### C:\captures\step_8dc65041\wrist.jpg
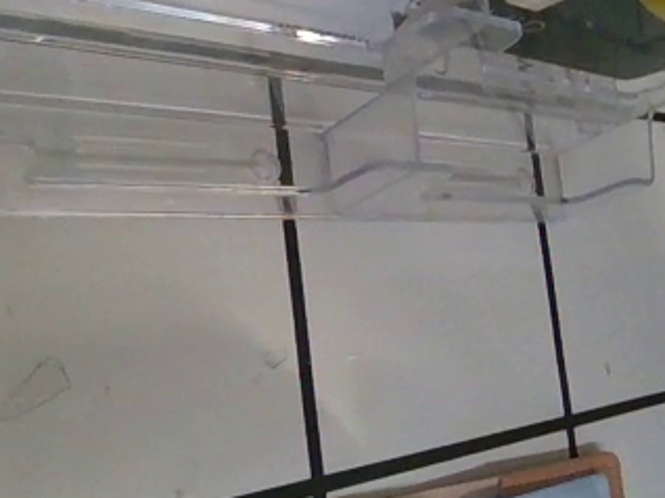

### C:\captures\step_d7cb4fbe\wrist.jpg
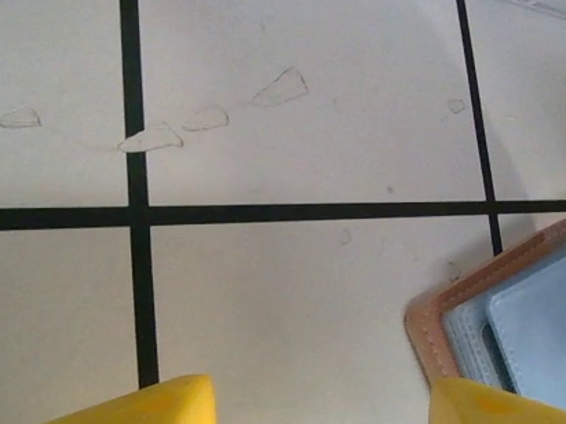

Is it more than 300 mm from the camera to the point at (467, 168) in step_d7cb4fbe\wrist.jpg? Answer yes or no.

no

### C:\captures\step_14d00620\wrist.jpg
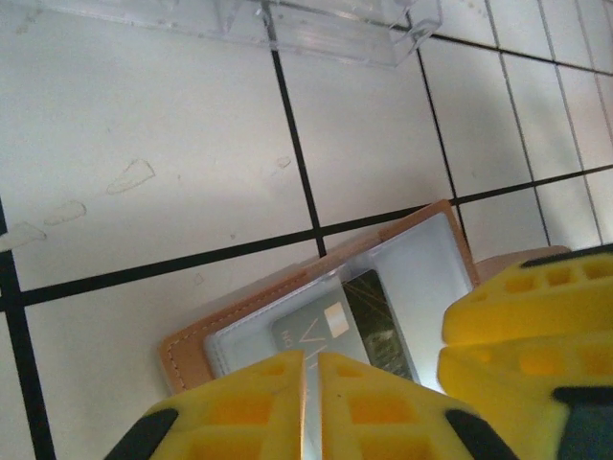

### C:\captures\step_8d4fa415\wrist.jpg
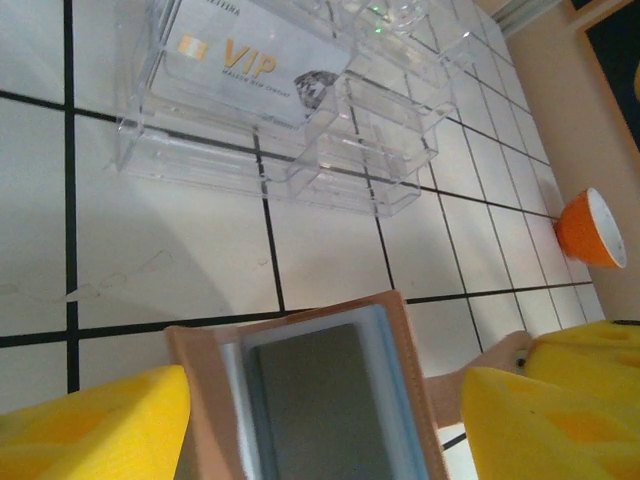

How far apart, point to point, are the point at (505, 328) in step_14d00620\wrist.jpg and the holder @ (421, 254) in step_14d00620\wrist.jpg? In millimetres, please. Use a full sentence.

The vector from the point at (505, 328) in step_14d00620\wrist.jpg to the holder @ (421, 254) in step_14d00620\wrist.jpg has a length of 56 mm.

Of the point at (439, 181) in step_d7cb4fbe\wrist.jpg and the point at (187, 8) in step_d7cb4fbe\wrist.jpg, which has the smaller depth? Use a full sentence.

Of the point at (439, 181) in step_d7cb4fbe\wrist.jpg and the point at (187, 8) in step_d7cb4fbe\wrist.jpg, the shallower in depth is the point at (187, 8) in step_d7cb4fbe\wrist.jpg.

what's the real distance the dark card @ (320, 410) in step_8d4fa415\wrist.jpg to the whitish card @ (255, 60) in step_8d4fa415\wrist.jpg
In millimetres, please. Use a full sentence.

The dark card @ (320, 410) in step_8d4fa415\wrist.jpg and the whitish card @ (255, 60) in step_8d4fa415\wrist.jpg sit about 159 mm from each other.

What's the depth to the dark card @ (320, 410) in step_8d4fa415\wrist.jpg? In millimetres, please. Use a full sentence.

The dark card @ (320, 410) in step_8d4fa415\wrist.jpg has a depth from the camera of 166 mm.

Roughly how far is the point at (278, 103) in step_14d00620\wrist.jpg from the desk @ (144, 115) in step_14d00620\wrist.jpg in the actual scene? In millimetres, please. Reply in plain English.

Straight-line distance, the point at (278, 103) in step_14d00620\wrist.jpg to the desk @ (144, 115) in step_14d00620\wrist.jpg: 53 mm.

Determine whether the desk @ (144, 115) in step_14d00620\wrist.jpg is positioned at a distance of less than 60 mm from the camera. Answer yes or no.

no

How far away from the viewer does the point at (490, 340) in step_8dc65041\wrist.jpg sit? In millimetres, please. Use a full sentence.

The depth of the point at (490, 340) in step_8dc65041\wrist.jpg is 236 mm.

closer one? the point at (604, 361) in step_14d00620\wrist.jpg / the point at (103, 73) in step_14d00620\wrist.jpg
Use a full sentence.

Out of the point at (604, 361) in step_14d00620\wrist.jpg and the point at (103, 73) in step_14d00620\wrist.jpg, closest to the camera is the point at (604, 361) in step_14d00620\wrist.jpg.

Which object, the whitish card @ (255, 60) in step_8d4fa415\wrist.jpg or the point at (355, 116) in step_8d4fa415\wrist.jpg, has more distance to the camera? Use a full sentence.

Of the whitish card @ (255, 60) in step_8d4fa415\wrist.jpg and the point at (355, 116) in step_8d4fa415\wrist.jpg, the camera is farther from the point at (355, 116) in step_8d4fa415\wrist.jpg.

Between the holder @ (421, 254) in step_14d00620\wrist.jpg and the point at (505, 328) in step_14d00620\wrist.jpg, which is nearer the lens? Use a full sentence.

In the comparison between the point at (505, 328) in step_14d00620\wrist.jpg and the holder @ (421, 254) in step_14d00620\wrist.jpg, the closer to the camera is the point at (505, 328) in step_14d00620\wrist.jpg.

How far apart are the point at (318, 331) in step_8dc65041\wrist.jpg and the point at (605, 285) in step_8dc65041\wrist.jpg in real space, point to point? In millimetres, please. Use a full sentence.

The vector from the point at (318, 331) in step_8dc65041\wrist.jpg to the point at (605, 285) in step_8dc65041\wrist.jpg has a length of 124 mm.

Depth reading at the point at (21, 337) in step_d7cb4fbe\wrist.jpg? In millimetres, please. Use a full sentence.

The camera sees the point at (21, 337) in step_d7cb4fbe\wrist.jpg at a depth of 96 mm.

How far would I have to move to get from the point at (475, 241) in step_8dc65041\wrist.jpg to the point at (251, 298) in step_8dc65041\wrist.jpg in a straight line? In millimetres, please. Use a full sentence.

The point at (251, 298) in step_8dc65041\wrist.jpg lies at a distance from the point at (475, 241) in step_8dc65041\wrist.jpg of about 81 mm.

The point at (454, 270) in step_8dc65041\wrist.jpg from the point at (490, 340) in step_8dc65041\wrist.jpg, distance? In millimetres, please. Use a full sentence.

The straight-line distance between the point at (454, 270) in step_8dc65041\wrist.jpg and the point at (490, 340) in step_8dc65041\wrist.jpg is 23 mm.

